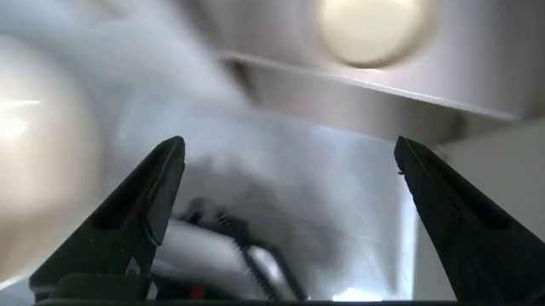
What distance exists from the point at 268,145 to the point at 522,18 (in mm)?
558

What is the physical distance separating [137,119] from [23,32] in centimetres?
40.6

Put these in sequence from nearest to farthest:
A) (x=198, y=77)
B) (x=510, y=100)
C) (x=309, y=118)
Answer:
(x=510, y=100)
(x=198, y=77)
(x=309, y=118)

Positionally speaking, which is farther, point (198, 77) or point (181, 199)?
point (181, 199)

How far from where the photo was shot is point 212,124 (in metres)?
0.807

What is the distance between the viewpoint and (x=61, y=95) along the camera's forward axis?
62.6 cm

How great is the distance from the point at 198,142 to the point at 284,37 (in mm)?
491

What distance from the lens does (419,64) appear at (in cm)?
36.1

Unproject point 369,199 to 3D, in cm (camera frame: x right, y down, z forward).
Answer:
(25.2, 12.2, 72.0)

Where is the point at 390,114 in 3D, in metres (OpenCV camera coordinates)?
(0.268, -0.087, 0.627)

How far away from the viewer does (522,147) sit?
0.992 feet

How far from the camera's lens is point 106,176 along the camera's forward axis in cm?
83.1

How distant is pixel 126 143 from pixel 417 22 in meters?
0.808

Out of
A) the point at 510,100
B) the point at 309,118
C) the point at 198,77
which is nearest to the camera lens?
the point at 510,100

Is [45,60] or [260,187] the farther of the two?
[260,187]

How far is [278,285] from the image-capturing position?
498 mm

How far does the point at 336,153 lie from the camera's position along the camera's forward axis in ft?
2.441

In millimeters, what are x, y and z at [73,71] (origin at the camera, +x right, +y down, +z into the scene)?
(-462, -190, 637)

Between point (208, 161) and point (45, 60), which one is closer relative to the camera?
point (45, 60)

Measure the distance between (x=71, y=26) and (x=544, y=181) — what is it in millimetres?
578

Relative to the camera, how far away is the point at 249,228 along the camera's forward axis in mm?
764

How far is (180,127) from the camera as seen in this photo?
0.822 m

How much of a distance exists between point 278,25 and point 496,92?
0.295 meters
